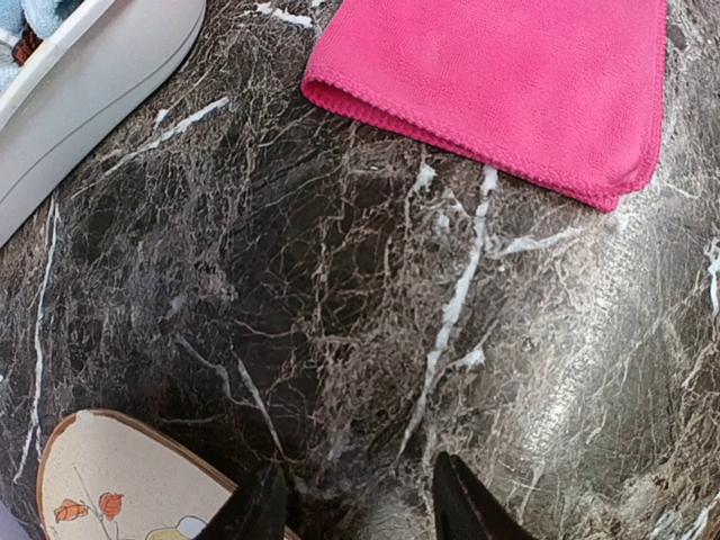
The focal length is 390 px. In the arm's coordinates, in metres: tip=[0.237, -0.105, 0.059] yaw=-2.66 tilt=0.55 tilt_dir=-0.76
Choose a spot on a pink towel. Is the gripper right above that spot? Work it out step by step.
Pink towel: at (541, 90)
Where the gripper would land: (383, 423)
Error right in the picture ≈ 0.069 m
Error up in the picture ≈ 0.128 m
Picture right, in the arm's axes = (cos(yaw), sin(yaw)) = (cos(-2.66), sin(-2.66)) = (-0.886, -0.463)
Picture up, in the arm's axes = (-sin(yaw), cos(yaw)) = (0.463, -0.886)
Move = error right * picture right + error up * picture up = 0.069 * (-0.886, -0.463) + 0.128 * (0.463, -0.886) = (-0.002, -0.145) m
New position = tip + move = (0.237, -0.105) + (-0.002, -0.145) = (0.235, -0.250) m
Length of the move = sqrt((-0.002)^2 + (-0.145)^2) = 0.145 m
Lined up (within 0.02 m)? 0.145 >= 0.02, so no
